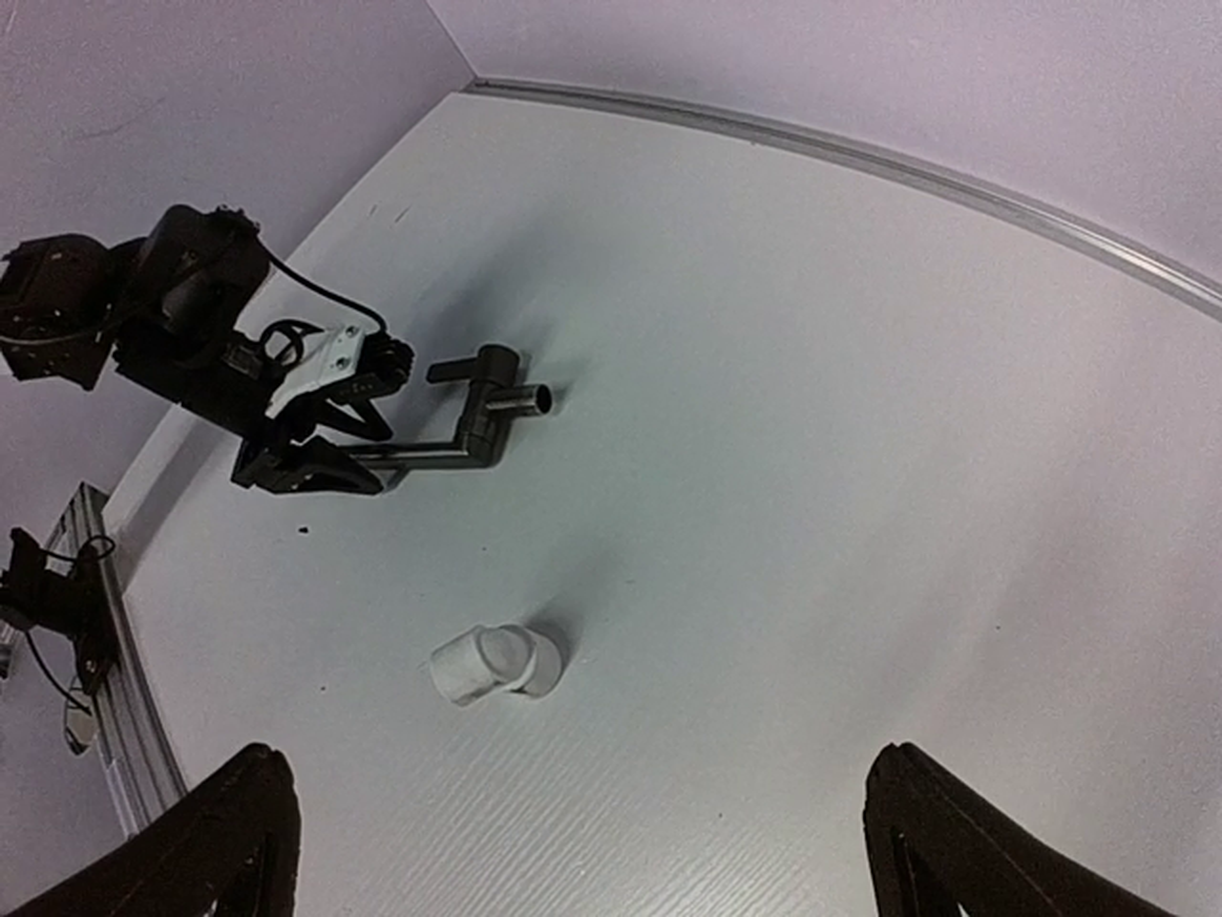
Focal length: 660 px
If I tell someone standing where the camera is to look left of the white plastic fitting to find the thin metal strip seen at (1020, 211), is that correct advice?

no

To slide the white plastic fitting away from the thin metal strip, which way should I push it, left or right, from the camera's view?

left

